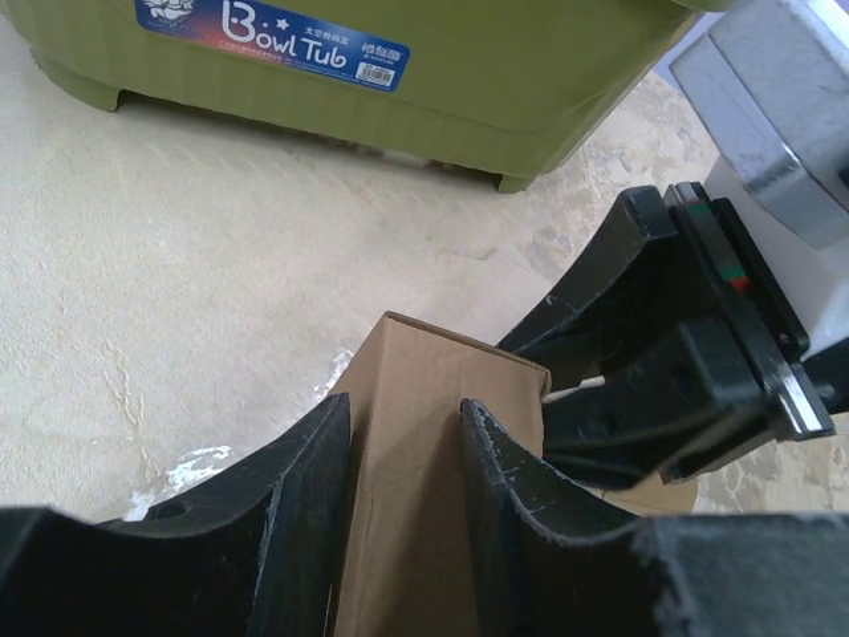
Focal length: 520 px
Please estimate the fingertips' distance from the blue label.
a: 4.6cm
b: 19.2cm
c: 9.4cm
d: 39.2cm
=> b
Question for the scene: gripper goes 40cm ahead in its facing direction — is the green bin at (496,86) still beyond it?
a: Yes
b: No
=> b
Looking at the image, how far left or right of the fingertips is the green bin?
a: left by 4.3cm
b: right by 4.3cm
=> b
